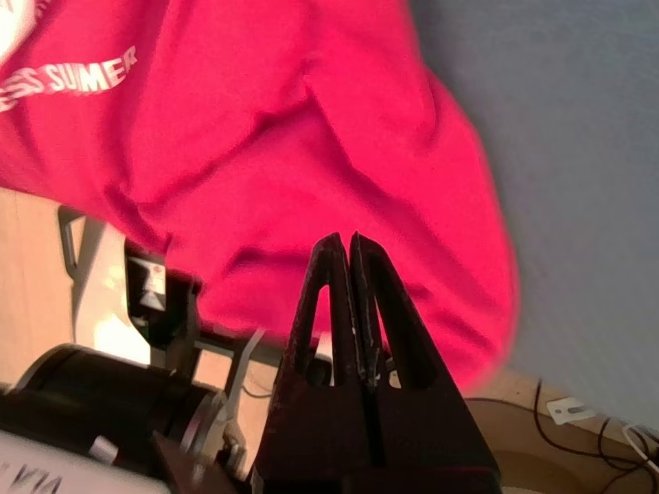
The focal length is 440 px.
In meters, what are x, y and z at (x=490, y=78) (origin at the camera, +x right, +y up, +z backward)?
(0.058, 0.061, -0.163)

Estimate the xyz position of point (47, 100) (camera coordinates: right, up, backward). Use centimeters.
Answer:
(-13.2, 6.9, -20.0)

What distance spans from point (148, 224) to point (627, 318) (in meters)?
0.237

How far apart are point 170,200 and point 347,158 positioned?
9.5 centimetres

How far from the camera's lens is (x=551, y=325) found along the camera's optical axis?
0.210 meters

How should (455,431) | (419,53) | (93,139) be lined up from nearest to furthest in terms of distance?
1. (455,431)
2. (419,53)
3. (93,139)

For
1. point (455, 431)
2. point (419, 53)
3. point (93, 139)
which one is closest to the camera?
point (455, 431)

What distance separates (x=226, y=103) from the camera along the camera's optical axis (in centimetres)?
18.8

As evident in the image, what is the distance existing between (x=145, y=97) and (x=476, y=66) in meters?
0.138

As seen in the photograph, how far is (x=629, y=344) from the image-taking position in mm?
207

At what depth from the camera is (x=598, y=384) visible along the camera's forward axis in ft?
0.727

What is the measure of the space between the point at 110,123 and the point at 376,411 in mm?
189

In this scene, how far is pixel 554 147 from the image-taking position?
170 millimetres

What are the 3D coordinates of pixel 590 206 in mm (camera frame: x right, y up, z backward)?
(103, 16, -178)

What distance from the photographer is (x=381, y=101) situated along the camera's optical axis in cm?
17.3

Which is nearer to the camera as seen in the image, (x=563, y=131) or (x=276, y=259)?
(x=563, y=131)

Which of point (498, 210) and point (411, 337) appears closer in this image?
point (411, 337)

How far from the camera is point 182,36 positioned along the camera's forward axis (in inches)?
6.84

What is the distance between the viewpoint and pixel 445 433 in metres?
0.074

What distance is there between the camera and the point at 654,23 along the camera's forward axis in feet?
0.475

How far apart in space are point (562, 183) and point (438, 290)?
68 millimetres

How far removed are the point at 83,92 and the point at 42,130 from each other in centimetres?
3.8

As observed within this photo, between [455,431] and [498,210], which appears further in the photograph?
[498,210]
